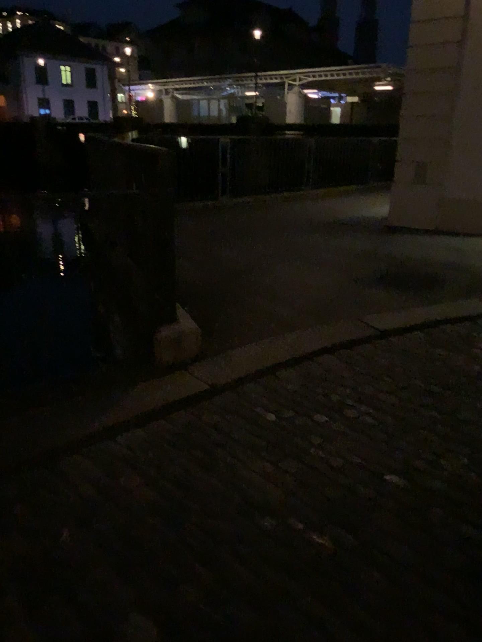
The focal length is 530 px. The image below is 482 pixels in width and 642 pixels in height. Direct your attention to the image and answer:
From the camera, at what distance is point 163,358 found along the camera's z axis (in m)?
3.16

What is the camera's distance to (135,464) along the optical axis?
2.28 m

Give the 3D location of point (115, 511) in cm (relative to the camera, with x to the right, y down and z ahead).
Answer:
(-46, 74, 197)

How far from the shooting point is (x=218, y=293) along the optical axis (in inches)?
172

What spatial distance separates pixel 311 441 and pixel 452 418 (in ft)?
2.37

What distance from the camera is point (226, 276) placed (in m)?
4.84

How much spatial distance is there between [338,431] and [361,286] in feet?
7.66

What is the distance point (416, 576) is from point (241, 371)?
1.65 m

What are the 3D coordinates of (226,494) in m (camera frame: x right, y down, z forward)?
(-0.05, 0.70, 2.06)

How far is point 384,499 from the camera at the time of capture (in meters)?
2.02

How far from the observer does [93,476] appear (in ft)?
7.19

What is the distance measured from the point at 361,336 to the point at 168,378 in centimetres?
140

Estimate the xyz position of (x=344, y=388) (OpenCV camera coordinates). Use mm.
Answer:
(573, 413, 2928)

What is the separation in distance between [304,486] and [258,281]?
2.78 meters

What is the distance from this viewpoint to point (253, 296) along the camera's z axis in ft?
14.2

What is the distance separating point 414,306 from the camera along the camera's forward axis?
13.7 feet

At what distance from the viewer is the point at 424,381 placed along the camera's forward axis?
2.99 m
